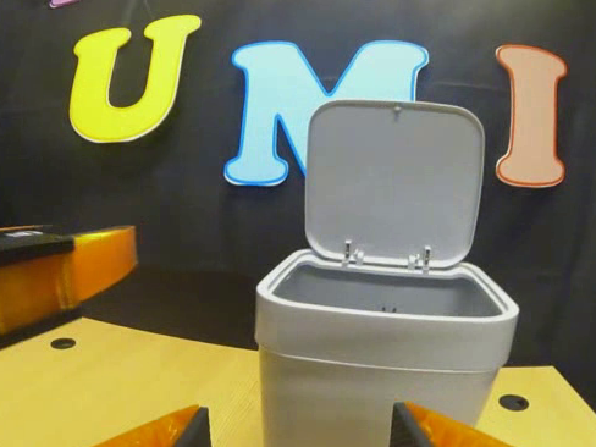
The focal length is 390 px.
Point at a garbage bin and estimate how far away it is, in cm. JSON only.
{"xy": [386, 321], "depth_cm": 22.1}
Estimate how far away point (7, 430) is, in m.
0.336
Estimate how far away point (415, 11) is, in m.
0.560
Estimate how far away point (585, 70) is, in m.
0.528
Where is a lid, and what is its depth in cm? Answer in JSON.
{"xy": [391, 147], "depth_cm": 37.6}
